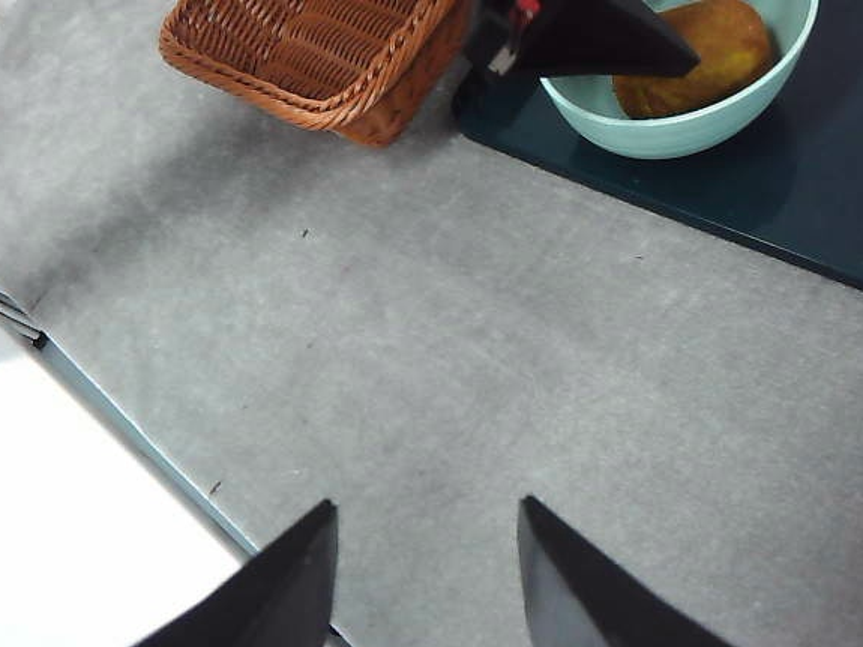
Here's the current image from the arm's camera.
### Are the fingertips left or right of the bowl located at 683,128 from this viewpoint?
Left.

### To be horizontally centred in the wrist-camera photo, does the yellow-brown fruit located at 730,45 need to move right or left?
Left.

### up or down in the image to move the gripper toward the yellow-brown fruit located at 730,45?
Up.

